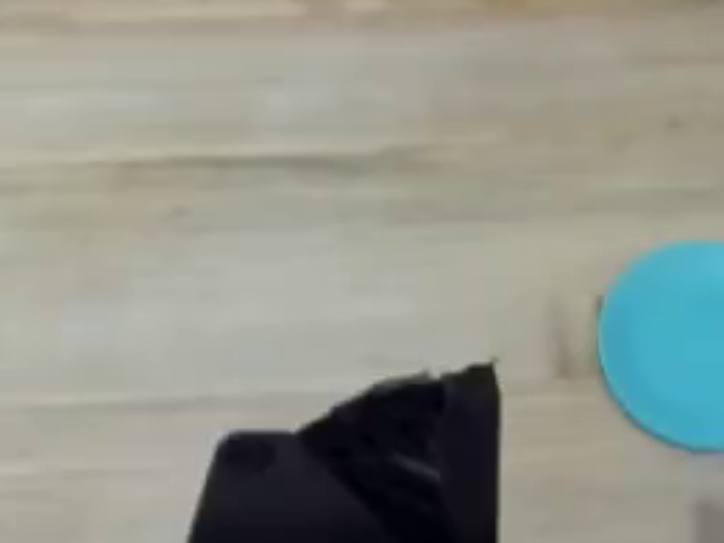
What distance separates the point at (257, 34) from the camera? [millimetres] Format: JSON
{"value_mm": 611}

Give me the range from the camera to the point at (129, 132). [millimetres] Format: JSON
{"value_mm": 597}

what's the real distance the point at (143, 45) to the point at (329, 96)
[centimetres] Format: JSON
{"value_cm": 11.4}

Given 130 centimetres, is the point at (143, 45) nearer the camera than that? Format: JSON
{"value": true}

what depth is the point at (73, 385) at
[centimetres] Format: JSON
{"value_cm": 54.8}

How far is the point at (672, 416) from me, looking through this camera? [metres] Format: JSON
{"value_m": 0.501}

